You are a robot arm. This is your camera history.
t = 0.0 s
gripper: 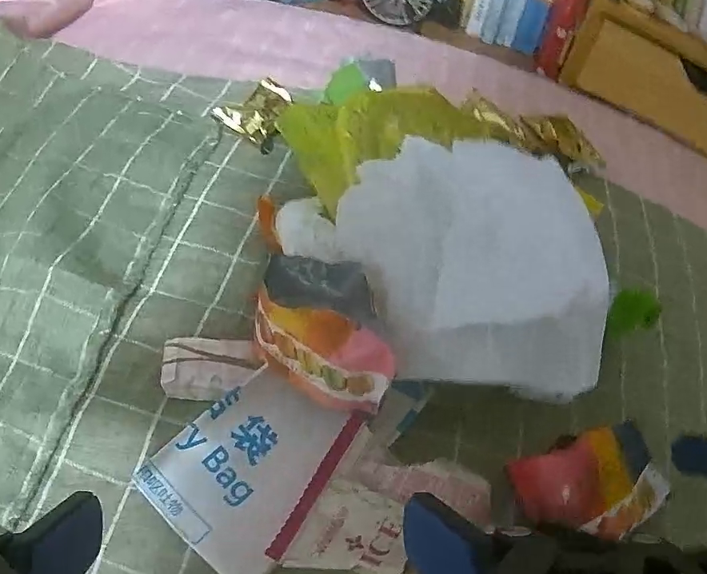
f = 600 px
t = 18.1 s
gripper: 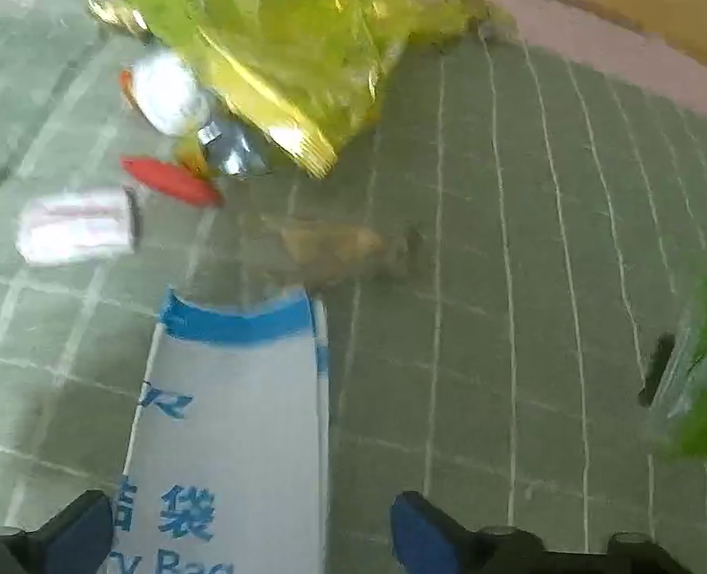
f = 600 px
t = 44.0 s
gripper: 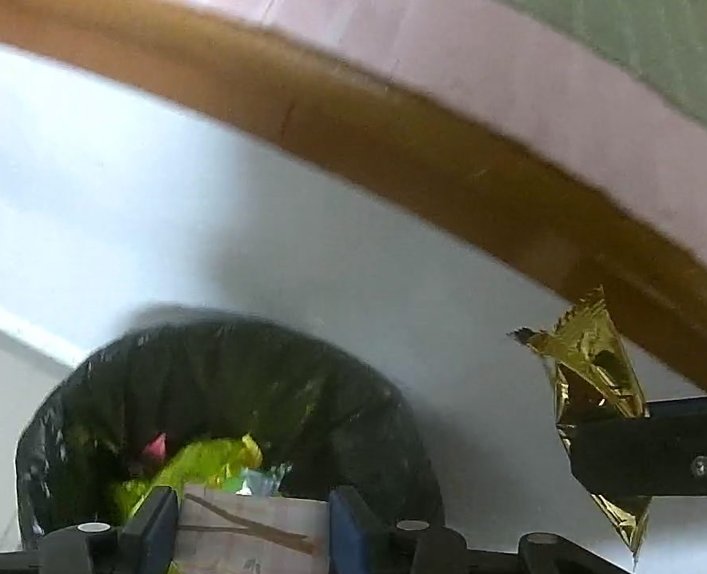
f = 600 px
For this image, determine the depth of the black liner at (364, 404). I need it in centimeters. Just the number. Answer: 43.0
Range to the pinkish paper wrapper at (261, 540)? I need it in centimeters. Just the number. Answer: 13.0
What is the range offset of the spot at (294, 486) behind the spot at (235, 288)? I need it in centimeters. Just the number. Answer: 8.8
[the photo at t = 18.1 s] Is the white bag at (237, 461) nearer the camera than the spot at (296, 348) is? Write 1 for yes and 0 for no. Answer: 1
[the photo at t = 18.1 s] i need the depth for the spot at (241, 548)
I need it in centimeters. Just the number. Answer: 15.4
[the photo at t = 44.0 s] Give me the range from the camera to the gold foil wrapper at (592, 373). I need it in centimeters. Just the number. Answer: 14.8
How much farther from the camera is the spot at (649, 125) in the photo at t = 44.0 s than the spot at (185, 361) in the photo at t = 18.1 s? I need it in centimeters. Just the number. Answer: 3.5
